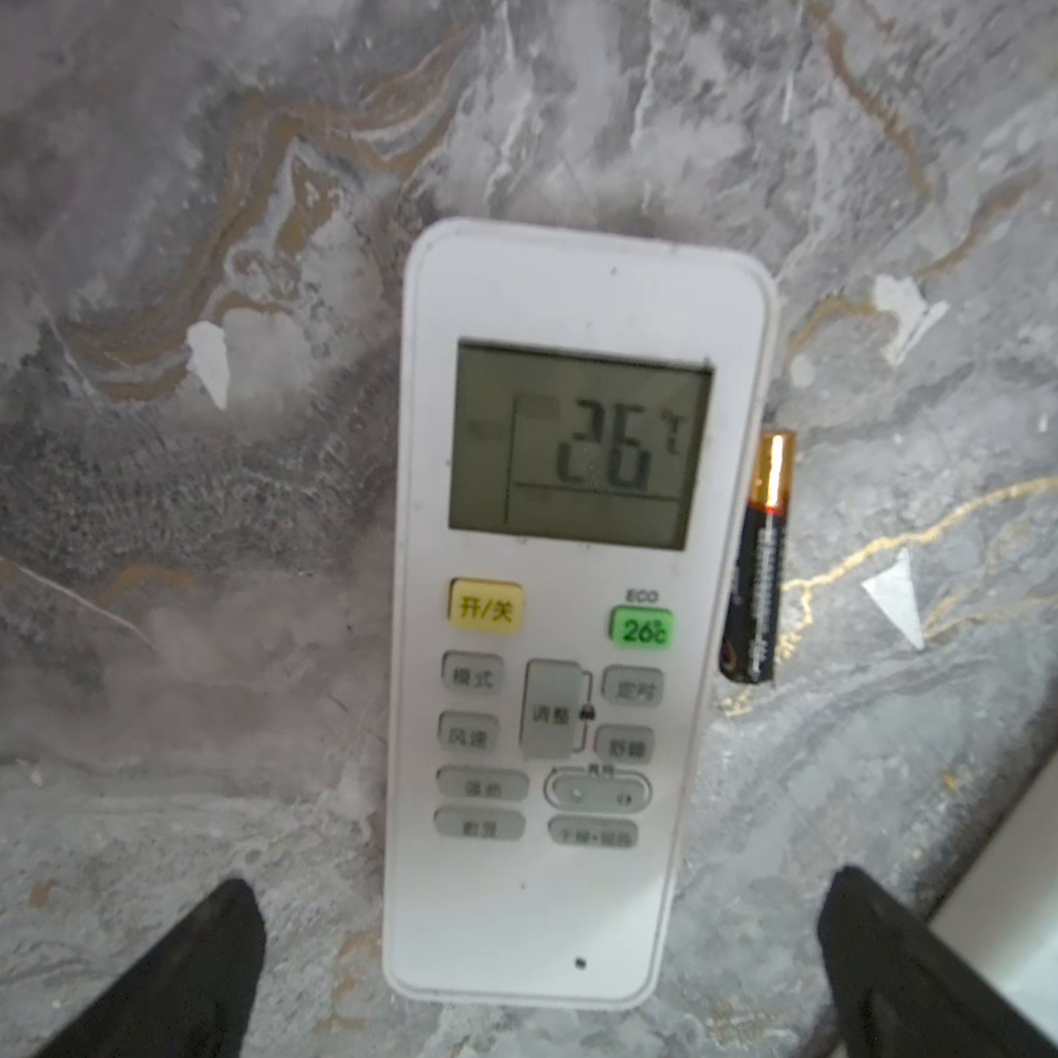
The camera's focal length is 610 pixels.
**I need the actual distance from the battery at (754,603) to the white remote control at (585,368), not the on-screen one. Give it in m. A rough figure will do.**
0.05 m.

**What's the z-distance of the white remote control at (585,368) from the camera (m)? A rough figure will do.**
0.09 m.

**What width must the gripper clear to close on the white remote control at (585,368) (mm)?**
54 mm.

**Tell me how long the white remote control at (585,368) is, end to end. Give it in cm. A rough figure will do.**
13 cm.

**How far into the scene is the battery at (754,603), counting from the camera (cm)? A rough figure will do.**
11 cm.

